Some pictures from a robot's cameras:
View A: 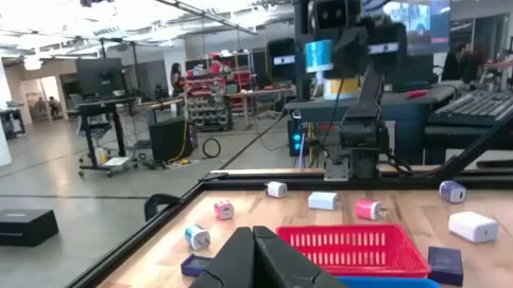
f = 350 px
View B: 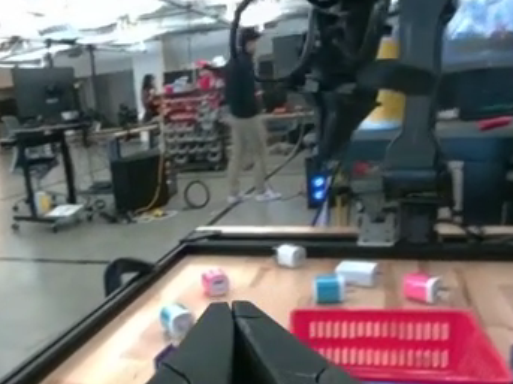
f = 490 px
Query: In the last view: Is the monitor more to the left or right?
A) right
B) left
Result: B)
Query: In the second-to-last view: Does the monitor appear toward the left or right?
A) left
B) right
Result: A)
